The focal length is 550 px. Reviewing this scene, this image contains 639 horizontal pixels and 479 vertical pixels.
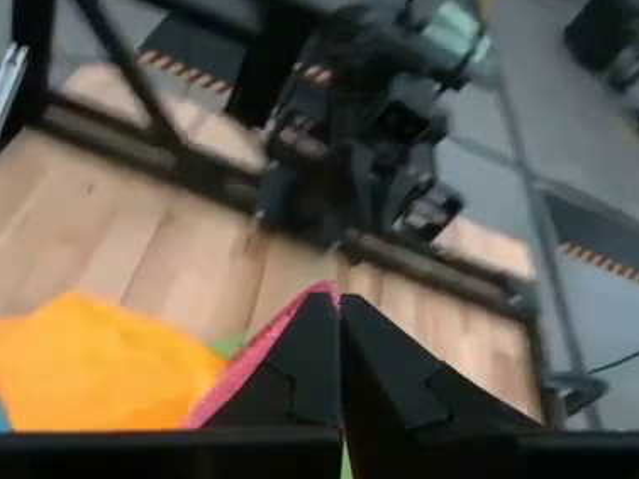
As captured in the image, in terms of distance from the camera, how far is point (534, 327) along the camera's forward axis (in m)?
0.80

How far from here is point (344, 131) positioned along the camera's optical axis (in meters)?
0.47

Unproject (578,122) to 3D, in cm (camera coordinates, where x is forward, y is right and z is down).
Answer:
(409.7, 189.5, -86.0)

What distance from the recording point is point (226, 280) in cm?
64.0

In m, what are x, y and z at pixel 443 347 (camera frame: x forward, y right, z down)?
(0.718, 0.157, 0.138)

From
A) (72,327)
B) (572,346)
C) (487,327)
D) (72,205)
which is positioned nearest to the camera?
(72,327)

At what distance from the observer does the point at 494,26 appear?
4.88 metres

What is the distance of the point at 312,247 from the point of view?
0.74m

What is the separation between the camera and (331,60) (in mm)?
513

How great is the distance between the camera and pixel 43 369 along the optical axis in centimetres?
43.6

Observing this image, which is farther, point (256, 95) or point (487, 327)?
point (256, 95)

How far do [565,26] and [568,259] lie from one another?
3827mm

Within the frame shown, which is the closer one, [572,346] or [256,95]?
[256,95]

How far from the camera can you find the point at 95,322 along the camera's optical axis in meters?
0.50

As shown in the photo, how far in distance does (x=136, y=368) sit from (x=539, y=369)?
53.3cm

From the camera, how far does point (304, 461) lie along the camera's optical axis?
0.117ft

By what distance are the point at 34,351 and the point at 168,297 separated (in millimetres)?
167

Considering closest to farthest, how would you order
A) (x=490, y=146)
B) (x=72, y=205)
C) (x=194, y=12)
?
(x=72, y=205), (x=194, y=12), (x=490, y=146)

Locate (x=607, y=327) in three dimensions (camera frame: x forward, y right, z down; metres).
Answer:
(2.530, 1.282, 0.391)

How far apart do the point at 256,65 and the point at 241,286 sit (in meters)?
0.51

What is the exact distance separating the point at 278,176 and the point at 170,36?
0.41 metres

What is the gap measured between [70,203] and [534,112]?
381.1 cm
